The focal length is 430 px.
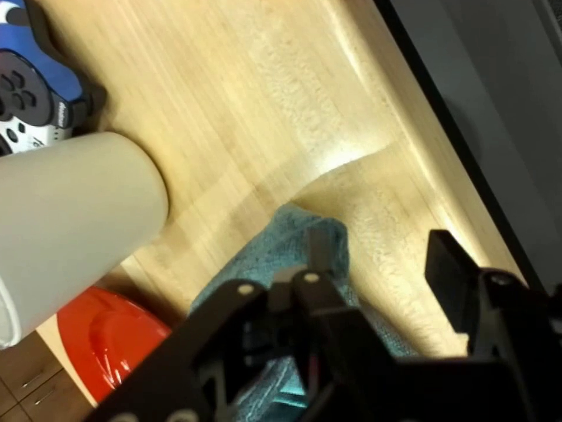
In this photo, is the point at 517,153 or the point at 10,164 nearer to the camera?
the point at 10,164

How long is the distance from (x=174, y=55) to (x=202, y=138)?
0.157ft

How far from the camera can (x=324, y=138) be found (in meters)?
0.216

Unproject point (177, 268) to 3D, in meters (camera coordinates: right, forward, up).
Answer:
(-0.081, 0.343, -0.045)

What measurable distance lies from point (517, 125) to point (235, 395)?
45.41 inches

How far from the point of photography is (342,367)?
0.274 ft

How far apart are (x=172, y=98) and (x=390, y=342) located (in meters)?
0.193

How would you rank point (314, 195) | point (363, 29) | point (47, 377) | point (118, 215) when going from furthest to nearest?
point (47, 377) → point (118, 215) → point (314, 195) → point (363, 29)

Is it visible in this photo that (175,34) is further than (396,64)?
Yes

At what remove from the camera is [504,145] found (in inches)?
42.87

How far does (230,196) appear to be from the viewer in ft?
0.890

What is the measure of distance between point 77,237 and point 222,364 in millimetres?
172

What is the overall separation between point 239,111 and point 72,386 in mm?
2859

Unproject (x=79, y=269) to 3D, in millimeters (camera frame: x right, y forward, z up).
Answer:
(-110, 242, -32)

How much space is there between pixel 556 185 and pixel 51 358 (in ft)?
8.874

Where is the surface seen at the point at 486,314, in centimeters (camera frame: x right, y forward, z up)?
(5.2, 10.6, -2.6)

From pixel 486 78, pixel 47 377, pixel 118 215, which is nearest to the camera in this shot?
pixel 118 215

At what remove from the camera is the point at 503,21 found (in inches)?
38.77

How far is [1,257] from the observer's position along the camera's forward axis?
0.678 feet

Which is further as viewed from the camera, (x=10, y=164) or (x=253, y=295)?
(x=10, y=164)

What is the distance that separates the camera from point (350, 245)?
0.239 metres

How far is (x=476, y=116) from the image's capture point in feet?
3.607

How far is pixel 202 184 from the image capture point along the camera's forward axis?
281 millimetres
